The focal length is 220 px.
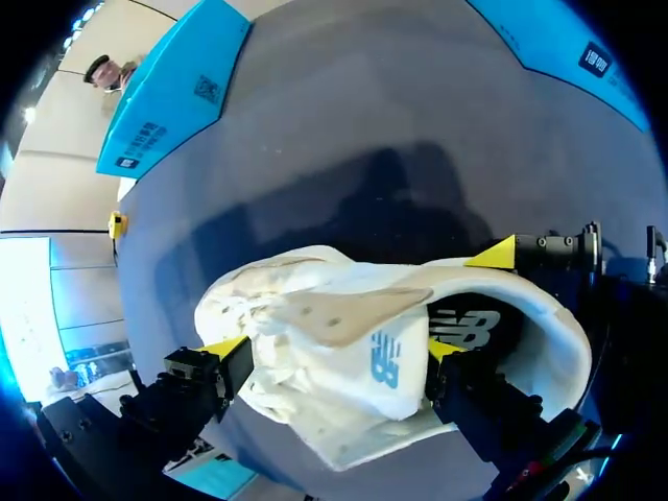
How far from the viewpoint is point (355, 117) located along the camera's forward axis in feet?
0.576

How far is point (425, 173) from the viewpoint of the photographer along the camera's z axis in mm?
157

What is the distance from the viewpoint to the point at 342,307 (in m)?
0.083

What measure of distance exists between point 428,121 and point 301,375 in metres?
0.211

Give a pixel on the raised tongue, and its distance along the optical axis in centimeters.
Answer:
(392, 384), 7.9 centimeters

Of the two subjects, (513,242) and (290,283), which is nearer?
(513,242)

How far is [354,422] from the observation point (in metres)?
0.087

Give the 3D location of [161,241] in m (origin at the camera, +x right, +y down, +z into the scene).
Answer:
(-0.305, -0.025, 0.307)

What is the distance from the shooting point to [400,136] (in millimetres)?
162

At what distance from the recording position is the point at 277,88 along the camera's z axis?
0.209 meters

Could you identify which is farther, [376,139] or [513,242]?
[376,139]

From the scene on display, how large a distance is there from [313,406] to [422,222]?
0.147 meters

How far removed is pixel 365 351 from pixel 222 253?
213 mm

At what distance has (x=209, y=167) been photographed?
0.250 metres

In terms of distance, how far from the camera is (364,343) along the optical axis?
0.290 ft

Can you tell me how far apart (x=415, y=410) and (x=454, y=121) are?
0.208 metres

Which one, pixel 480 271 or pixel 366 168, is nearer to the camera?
pixel 480 271

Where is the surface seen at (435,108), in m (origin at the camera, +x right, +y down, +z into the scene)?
(0.092, -0.131, 0.148)
